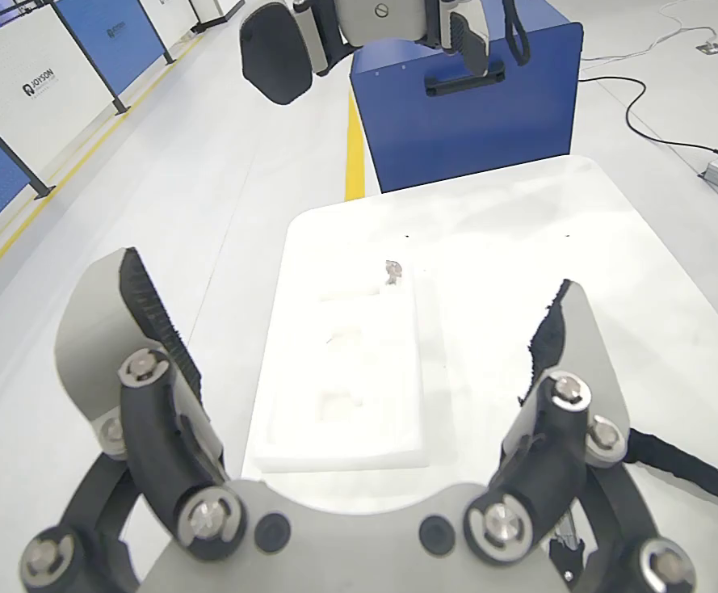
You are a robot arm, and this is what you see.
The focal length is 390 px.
### Which is farther out, the surface at (x=200, y=61) or the surface at (x=599, y=140)?
The surface at (x=200, y=61).

### Who's farther from the camera here, the surface at (x=23, y=448) or the surface at (x=613, y=426)?
The surface at (x=23, y=448).

### Estimate the distance that separates the surface at (x=599, y=140) and the surface at (x=23, y=448).
2.64 m.

### Need the camera-distance difference: the surface at (x=169, y=12) minus the surface at (x=21, y=429).
3.20 m.

### Measure the surface at (x=169, y=12) to the surface at (x=200, y=61), straight line.
1.22 m.

